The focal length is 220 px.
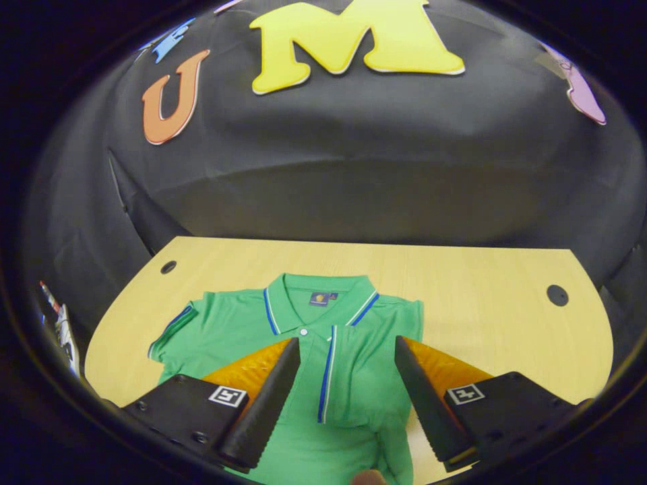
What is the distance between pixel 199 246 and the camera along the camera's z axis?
0.53m

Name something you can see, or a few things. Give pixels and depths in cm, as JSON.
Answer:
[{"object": "green polo shirt", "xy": [235, 330], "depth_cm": 28.3}, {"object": "wooden table", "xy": [484, 303], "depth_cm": 24.5}]

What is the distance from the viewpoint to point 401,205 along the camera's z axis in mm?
350

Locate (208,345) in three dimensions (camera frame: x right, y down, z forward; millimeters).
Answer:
(-180, 173, 260)

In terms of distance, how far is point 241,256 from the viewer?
1.479 ft

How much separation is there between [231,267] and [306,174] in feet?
0.85

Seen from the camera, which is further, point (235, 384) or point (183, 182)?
point (183, 182)

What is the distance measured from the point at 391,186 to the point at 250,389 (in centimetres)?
34.9

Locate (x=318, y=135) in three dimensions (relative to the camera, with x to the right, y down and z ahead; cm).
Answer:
(-1.2, -19.6, 30.9)

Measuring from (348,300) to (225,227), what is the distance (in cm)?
38.1

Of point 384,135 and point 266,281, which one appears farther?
point 266,281

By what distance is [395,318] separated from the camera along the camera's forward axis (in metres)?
0.26

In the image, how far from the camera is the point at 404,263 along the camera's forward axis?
0.36 meters

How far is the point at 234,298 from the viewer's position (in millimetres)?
341

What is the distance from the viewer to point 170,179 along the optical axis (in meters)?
0.44

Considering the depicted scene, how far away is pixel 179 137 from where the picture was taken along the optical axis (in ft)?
1.15

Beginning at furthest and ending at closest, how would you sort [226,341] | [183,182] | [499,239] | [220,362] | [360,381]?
[183,182] → [499,239] → [226,341] → [220,362] → [360,381]

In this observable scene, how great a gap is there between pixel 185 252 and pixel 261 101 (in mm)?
470
